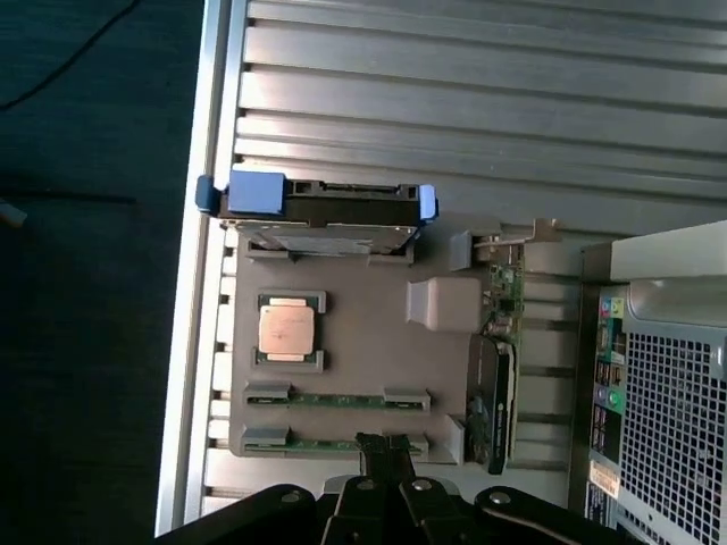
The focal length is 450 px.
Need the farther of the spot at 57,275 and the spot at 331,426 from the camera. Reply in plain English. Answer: It's the spot at 57,275.
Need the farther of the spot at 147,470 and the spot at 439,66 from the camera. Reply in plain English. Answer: It's the spot at 147,470.
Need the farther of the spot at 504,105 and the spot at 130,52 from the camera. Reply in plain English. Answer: It's the spot at 130,52.
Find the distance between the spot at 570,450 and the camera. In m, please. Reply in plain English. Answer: Approximately 0.364m.
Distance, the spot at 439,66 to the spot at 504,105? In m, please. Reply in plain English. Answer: About 0.067m, straight-line.
